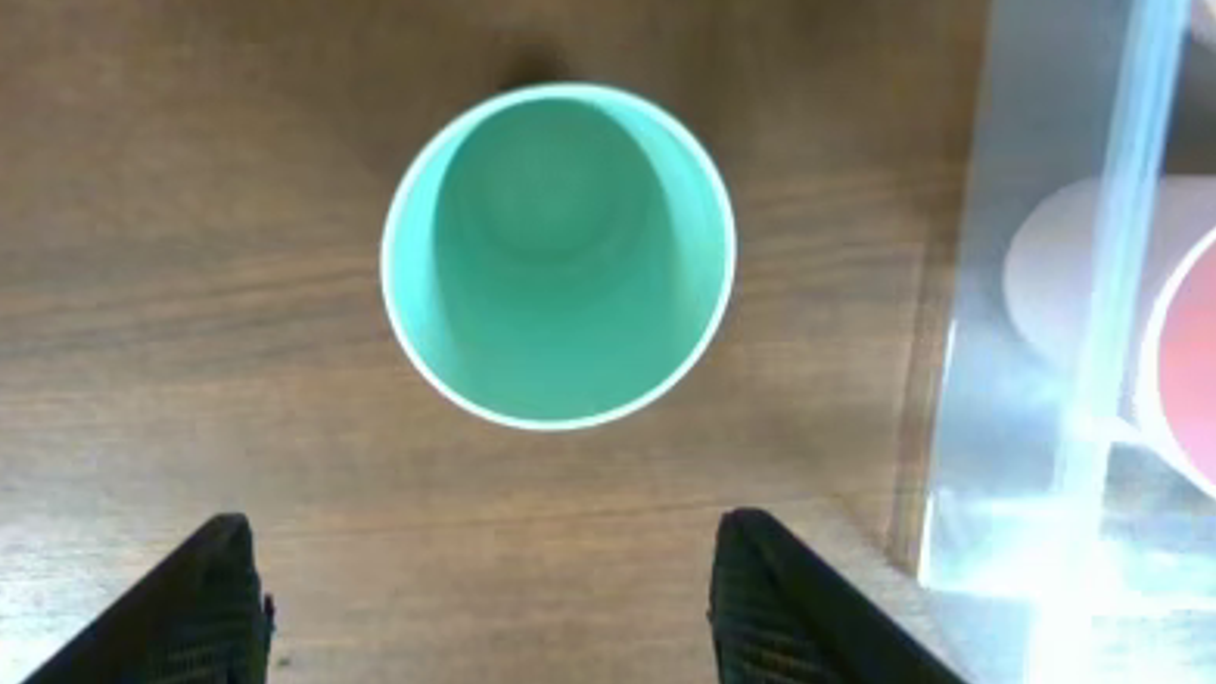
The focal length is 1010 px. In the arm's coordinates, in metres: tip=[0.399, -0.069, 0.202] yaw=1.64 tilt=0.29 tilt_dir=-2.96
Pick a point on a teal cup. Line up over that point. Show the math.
Teal cup: pixel (561, 225)
Going straight down, the gripper lands at: (518, 204)
Offset right in the image ≈ 0.013 m
Offset up in the image ≈ -0.006 m
Image right, in the arm's axes = (cos(yaw), sin(yaw)) = (cos(1.64), sin(1.64)) = (-0.069, 0.998)
Image up, in the arm's axes = (-sin(yaw), cos(yaw)) = (-0.998, -0.069)
Move = offset right × image right + offset up × image up = 0.013 × (-0.069, 0.998) + (-0.006) × (-0.998, -0.069) = (0.005, 0.013) m
New position = tip + move = (0.399, -0.069) + (0.005, 0.013) = (0.404, -0.056) m
Length of the move = √(0.005² + 0.013²) = 0.014 m
Lined up before the move (within 0.02 m)? 0.014 < 0.02, so yes
